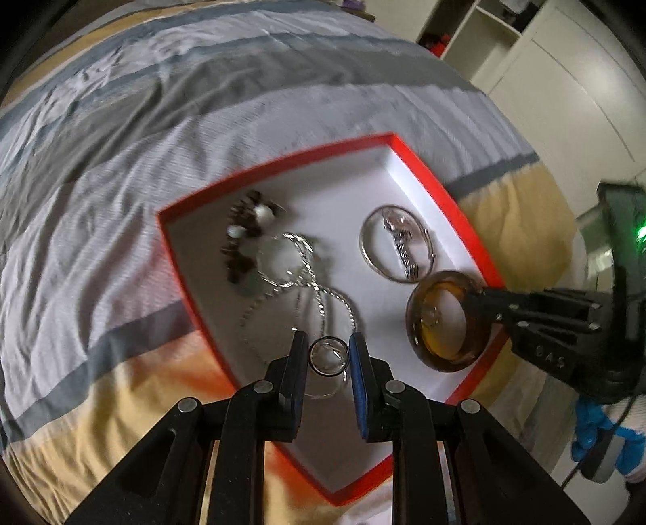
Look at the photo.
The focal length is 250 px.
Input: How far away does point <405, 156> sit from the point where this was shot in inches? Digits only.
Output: 7.9
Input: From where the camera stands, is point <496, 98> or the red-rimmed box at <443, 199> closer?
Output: red-rimmed box at <443, 199>
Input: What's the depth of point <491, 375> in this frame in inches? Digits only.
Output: 7.0
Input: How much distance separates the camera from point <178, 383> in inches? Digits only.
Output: 4.8
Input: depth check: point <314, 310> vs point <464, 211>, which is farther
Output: point <464, 211>
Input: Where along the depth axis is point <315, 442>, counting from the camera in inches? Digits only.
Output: 5.4
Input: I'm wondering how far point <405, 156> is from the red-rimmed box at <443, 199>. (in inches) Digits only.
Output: 2.0
